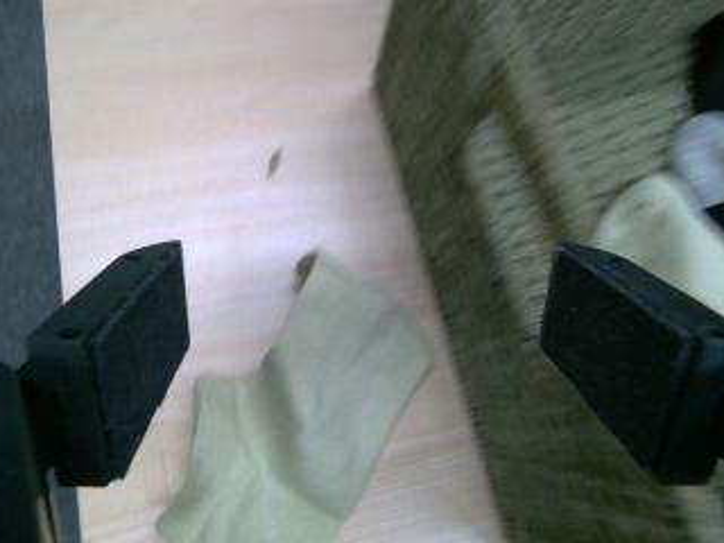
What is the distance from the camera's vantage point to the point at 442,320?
0.25 m

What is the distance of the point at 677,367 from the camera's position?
0.236 ft

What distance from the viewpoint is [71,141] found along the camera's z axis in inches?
9.85

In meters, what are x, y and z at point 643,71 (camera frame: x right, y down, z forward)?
(0.177, -0.126, 0.317)

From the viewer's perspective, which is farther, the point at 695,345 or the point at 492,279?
the point at 492,279

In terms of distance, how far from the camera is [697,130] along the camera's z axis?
0.29 meters

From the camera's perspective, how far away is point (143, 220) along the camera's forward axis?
243mm

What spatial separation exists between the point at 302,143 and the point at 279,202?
3.8 cm

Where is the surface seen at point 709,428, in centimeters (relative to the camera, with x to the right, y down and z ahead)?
(5.0, 2.3, 7.4)

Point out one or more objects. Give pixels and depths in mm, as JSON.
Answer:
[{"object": "pale sock", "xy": [308, 417], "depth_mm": 218}]

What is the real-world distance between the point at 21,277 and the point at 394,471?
85.8 centimetres

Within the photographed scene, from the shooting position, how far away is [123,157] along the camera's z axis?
0.827 feet

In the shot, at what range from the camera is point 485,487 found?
232 mm

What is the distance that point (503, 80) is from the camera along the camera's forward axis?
0.529 ft

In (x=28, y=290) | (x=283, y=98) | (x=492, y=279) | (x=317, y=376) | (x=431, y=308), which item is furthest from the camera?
(x=28, y=290)

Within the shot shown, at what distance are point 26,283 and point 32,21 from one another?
57.0cm

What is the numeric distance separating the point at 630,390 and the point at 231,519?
18.5cm

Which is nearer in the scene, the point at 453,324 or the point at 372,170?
the point at 453,324
